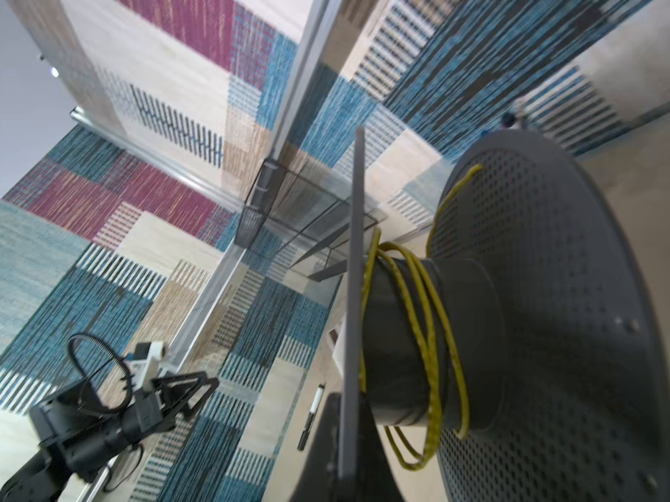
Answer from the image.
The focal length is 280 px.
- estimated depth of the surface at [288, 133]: 0.544 meters
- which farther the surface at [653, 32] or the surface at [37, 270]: the surface at [37, 270]
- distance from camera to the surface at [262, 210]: 0.606 meters
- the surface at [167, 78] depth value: 0.601 meters
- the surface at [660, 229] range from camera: 0.258 meters
